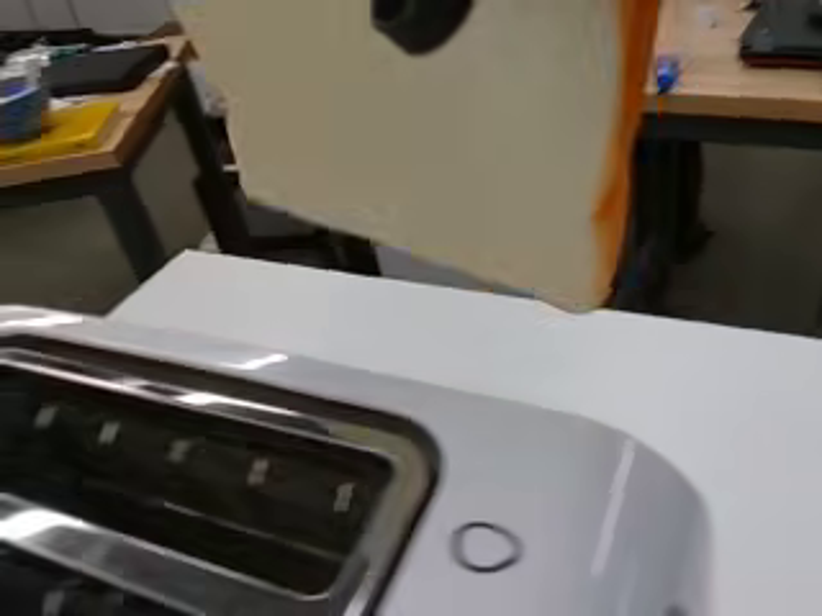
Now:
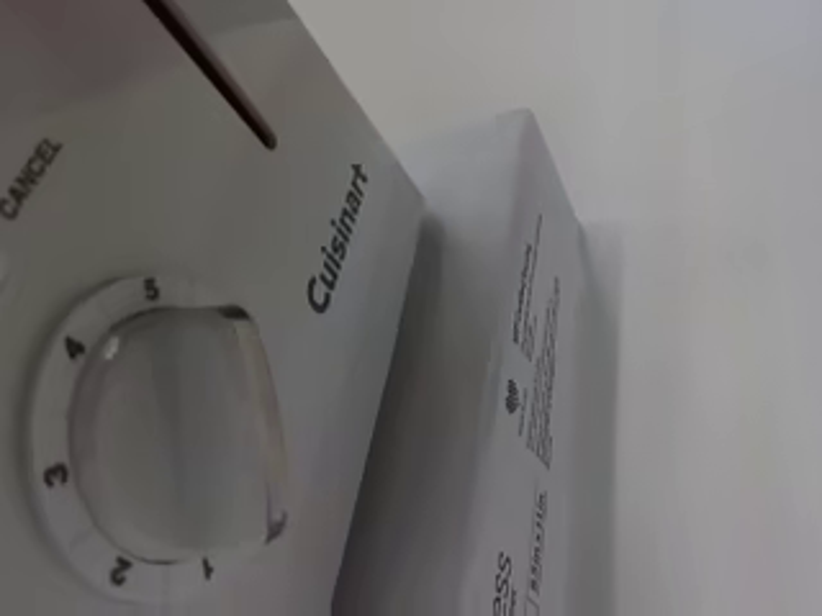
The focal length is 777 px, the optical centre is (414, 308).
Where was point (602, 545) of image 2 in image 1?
out of view
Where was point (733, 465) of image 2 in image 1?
out of view
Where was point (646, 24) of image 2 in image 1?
out of view
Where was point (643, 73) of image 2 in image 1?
out of view
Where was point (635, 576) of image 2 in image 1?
out of view
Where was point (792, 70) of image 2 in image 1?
out of view
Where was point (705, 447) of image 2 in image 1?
out of view
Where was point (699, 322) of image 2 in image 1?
out of view
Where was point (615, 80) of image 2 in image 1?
out of view
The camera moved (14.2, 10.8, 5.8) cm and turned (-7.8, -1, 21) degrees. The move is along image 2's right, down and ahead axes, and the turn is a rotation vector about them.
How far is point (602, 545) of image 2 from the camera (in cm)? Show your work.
Same point in image 1: out of view, so can't triangulate
Depth ≈ 19.8 cm
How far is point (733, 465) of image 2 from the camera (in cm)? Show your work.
Same point in image 1: out of view, so can't triangulate
Depth ≈ 19.4 cm
